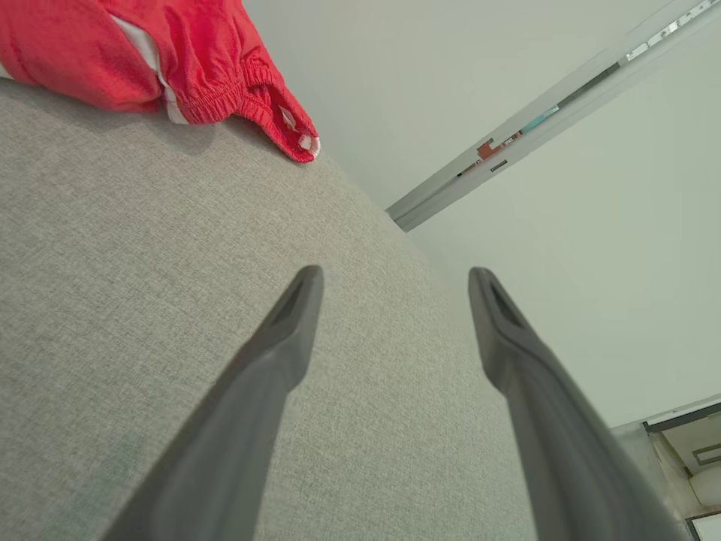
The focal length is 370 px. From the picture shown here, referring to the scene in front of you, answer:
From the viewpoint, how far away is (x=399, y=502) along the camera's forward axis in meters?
0.240

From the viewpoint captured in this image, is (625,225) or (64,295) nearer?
(64,295)

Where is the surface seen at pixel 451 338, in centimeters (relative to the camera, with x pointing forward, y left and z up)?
(40.4, -10.2, -7.5)

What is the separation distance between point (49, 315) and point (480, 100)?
0.668m

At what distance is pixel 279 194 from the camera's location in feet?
0.995

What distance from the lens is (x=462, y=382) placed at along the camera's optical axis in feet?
1.220

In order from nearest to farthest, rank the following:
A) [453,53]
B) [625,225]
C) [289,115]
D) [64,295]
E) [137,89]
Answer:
[64,295] → [137,89] → [289,115] → [453,53] → [625,225]

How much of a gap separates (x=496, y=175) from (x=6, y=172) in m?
0.707

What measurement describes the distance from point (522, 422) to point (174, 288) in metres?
0.186

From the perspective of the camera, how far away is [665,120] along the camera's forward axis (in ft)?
1.961

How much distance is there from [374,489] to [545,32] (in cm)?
67.8

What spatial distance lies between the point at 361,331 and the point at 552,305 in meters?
0.750

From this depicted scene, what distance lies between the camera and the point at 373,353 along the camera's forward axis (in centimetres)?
29.0

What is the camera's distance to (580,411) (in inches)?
2.46

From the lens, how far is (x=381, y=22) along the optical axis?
582 mm

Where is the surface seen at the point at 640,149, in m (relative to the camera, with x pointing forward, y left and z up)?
(0.633, -0.525, 0.228)

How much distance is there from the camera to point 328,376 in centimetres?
24.6

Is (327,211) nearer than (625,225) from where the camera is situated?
Yes

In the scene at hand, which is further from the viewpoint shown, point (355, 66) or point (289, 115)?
point (355, 66)

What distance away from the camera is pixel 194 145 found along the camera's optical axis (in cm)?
26.2

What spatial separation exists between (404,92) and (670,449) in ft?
15.442

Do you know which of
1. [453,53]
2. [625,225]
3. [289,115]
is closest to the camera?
[289,115]

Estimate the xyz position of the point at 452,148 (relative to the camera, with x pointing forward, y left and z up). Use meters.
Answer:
(0.687, -0.179, 0.237)
